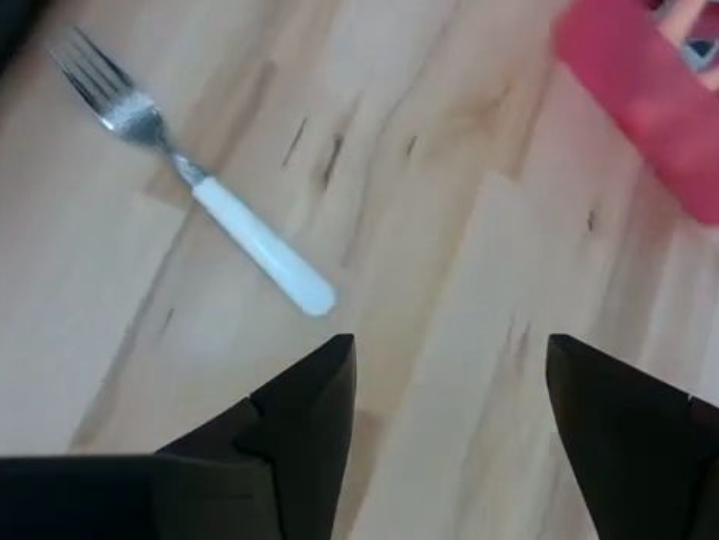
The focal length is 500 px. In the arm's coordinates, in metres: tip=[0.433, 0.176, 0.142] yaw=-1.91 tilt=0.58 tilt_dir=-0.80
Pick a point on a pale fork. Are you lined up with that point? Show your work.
Pale fork: at (125, 108)
Where the gripper would land: (349, 355)
Offset right in the picture ≈ -0.104 m
Offset up in the picture ≈ 0.110 m
Picture right, in the arm's axes = (cos(yaw), sin(yaw)) = (cos(-1.91), sin(-1.91)) = (-0.333, -0.943)
Picture up, in the arm's axes = (-sin(yaw), cos(yaw)) = (0.943, -0.333)
Move = offset right * picture right + offset up * picture up = -0.104 * (-0.333, -0.943) + 0.110 * (0.943, -0.333) = (0.138, 0.061) m
New position = tip + move = (0.433, 0.176) + (0.138, 0.061) = (0.571, 0.237) m
Length of the move = sqrt(0.138^2 + 0.061^2) = 0.151 m
Lined up (within 0.02 m)? 0.151 >= 0.02, so no
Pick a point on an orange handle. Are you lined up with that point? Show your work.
Orange handle: at (681, 19)
Where the gripper would land: (349, 355)
Offset right in the picture ≈ 0.202 m
Offset up in the picture ≈ 0.205 m
Picture right, in the arm's axes = (cos(yaw), sin(yaw)) = (cos(-1.91), sin(-1.91)) = (-0.333, -0.943)
Picture up, in the arm's axes = (-sin(yaw), cos(yaw)) = (0.943, -0.333)
Move = offset right * picture right + offset up * picture up = 0.202 * (-0.333, -0.943) + 0.205 * (0.943, -0.333) = (0.126, -0.259) m
New position = tip + move = (0.433, 0.176) + (0.126, -0.259) = (0.559, -0.083) m
Length of the move = sqrt(0.126^2 + (-0.259)^2) = 0.288 m
Lined up (within 0.02 m)? 0.288 >= 0.02, so no
